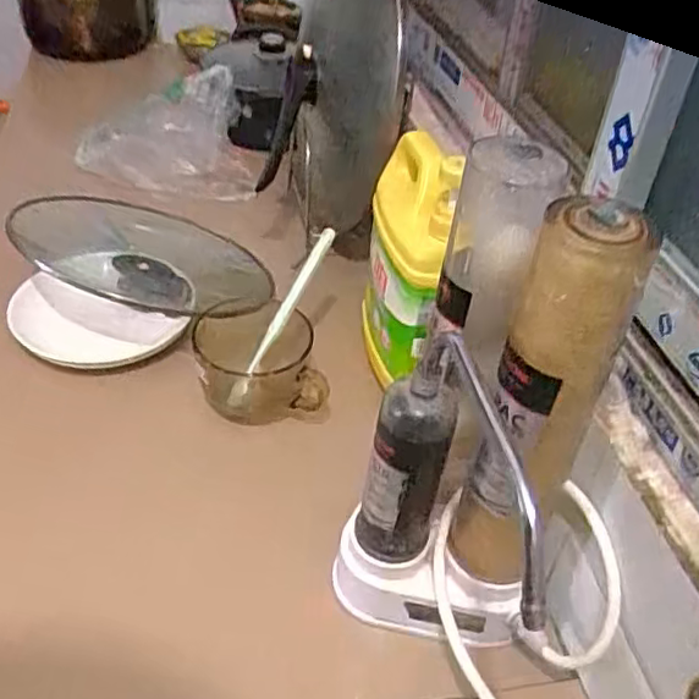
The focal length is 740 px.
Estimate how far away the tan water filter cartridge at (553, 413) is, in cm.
42.1
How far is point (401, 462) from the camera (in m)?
0.44
